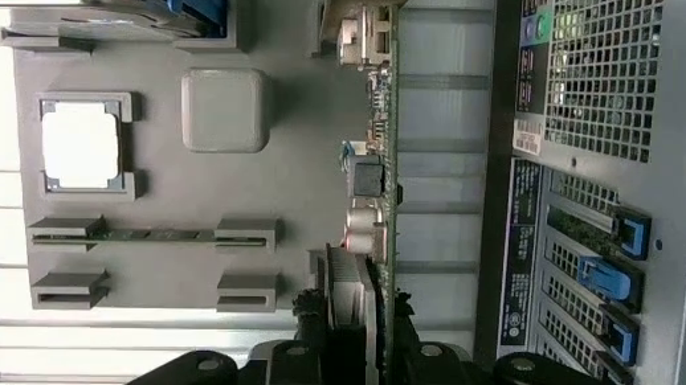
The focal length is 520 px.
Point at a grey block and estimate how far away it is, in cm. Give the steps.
Position in the image: (241, 293)
Edges: (218, 290), (276, 292)
Span in pixels = √((276 − 218)² + (292 − 290)²) = 58 px
True span ≈ 3.5 cm
Depth = focal length × true span ÷ span in pixels = 520 × 3.5 ÷ 58 = 31.4 cm
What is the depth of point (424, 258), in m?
0.336
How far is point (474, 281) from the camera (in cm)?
33.7
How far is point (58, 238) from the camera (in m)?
0.300
